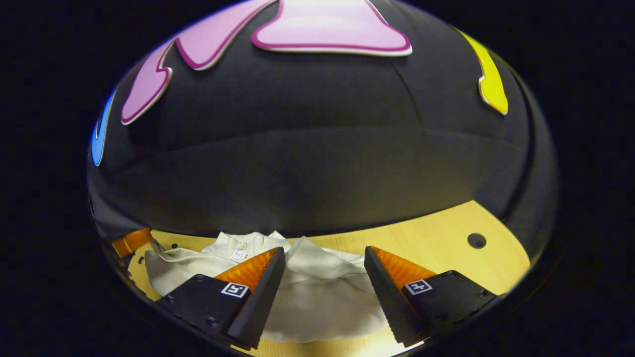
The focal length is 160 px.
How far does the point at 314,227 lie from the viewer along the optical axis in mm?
309

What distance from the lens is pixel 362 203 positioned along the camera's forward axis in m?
0.269

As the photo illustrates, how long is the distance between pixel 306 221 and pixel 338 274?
128 millimetres

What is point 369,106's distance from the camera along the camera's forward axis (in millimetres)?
158

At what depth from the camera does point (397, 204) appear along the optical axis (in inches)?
11.02

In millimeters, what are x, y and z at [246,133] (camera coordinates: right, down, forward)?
(-86, -67, 167)

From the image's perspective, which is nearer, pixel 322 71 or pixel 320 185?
pixel 322 71

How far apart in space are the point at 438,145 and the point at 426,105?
8.0 centimetres

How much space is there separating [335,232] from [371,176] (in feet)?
0.560

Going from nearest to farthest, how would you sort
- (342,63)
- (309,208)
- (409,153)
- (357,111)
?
(342,63)
(357,111)
(409,153)
(309,208)

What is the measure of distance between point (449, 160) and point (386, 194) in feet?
0.482

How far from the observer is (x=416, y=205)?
0.292m

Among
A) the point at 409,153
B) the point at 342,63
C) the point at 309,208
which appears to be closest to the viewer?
the point at 342,63

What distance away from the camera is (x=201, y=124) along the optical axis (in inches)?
5.81

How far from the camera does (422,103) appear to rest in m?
0.152

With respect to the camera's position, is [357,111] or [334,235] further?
[334,235]

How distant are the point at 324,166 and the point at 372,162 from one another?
0.223ft

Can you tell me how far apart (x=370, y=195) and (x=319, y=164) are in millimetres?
112

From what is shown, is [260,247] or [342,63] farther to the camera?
[260,247]

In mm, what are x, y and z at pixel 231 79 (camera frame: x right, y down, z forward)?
(-95, -128, 119)

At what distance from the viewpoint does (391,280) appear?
0.256 feet

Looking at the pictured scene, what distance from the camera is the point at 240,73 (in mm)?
116

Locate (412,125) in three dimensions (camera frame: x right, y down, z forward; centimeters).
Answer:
(12.5, -8.7, 17.4)
